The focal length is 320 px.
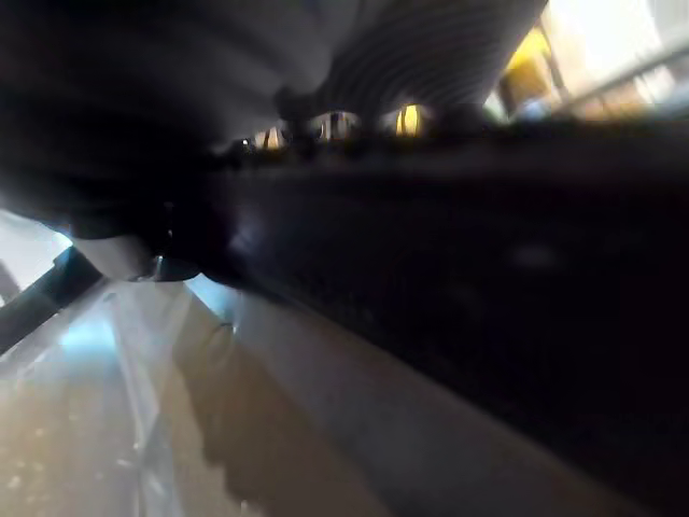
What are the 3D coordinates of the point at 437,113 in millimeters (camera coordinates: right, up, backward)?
(20, 30, -62)

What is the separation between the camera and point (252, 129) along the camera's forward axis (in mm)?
54

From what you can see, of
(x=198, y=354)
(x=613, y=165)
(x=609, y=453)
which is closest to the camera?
(x=609, y=453)

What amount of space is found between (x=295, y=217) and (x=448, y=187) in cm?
3.4

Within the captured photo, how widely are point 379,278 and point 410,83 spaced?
0.03 m

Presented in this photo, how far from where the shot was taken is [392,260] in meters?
0.06

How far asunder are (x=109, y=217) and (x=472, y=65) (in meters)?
0.07

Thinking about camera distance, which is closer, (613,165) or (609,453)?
(609,453)

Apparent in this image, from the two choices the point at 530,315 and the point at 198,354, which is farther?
the point at 198,354

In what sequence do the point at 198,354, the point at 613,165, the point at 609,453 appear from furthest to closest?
1. the point at 198,354
2. the point at 613,165
3. the point at 609,453

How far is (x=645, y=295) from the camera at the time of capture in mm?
39

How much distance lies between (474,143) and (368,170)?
23 millimetres

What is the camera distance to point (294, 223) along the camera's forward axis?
63 mm

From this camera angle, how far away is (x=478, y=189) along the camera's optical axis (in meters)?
0.07

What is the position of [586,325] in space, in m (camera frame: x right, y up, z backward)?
(0.032, -0.007, -0.041)

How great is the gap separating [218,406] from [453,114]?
0.08m

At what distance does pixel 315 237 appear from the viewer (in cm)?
8.1

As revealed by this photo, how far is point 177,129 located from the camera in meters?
0.05

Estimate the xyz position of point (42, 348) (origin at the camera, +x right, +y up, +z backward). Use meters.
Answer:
(-0.120, -0.031, -0.132)

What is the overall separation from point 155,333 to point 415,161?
9.9cm

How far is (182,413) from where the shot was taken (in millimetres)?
91

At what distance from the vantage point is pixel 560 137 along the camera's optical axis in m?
0.06
